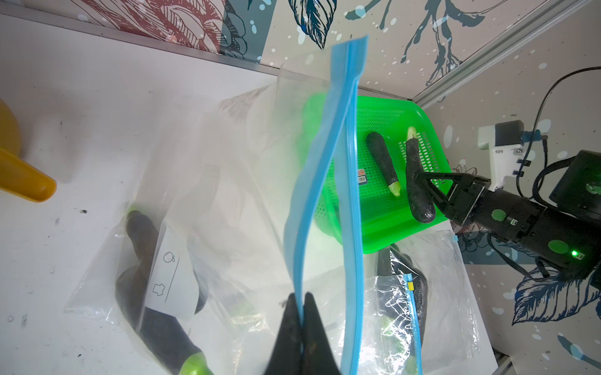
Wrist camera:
Prompt: Next, the distance between point x=437, y=145 and point x=95, y=105.
A. 65.4 centimeters B. 44.3 centimeters
Response: A

Prompt: So how far away from us is point x=65, y=207 in this picture?
A. 53.3 centimeters B. 25.3 centimeters
Response: B

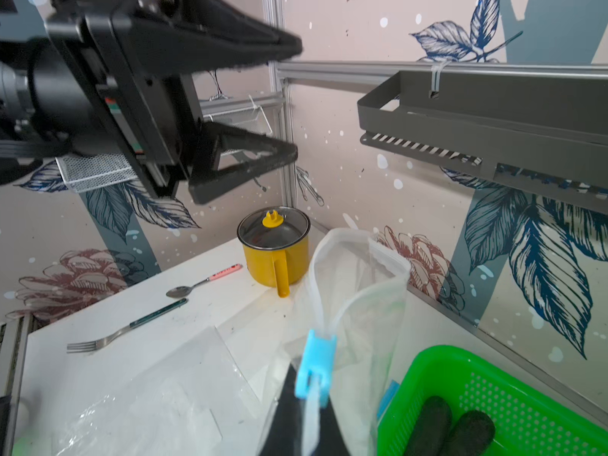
Prompt: Next, the distance between point x=110, y=424 and point x=149, y=206.
A. 43.9 centimeters B. 23.6 centimeters
Response: A

Prompt: So how far away from us is point x=311, y=23 in this picture?
A. 163.2 centimeters B. 98.7 centimeters C. 59.7 centimeters
Response: C

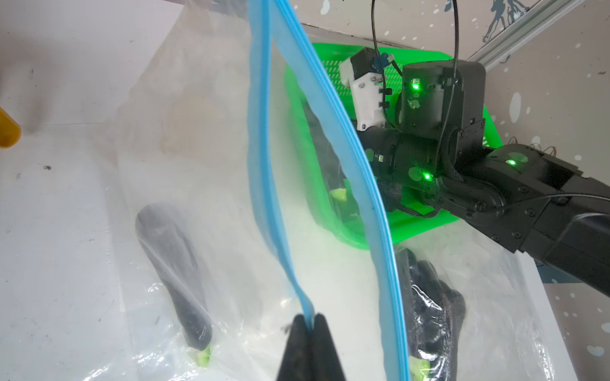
Prompt: Next, the distance between point x=6, y=307 and point x=378, y=68.
A. 158.5 centimeters B. 82.1 centimeters C. 42.6 centimeters D. 305.9 centimeters
Response: C

Prompt: So how far away from us is point x=6, y=307 in this picture?
A. 16.7 centimeters B. 42.5 centimeters C. 26.6 centimeters D. 68.0 centimeters
Response: C

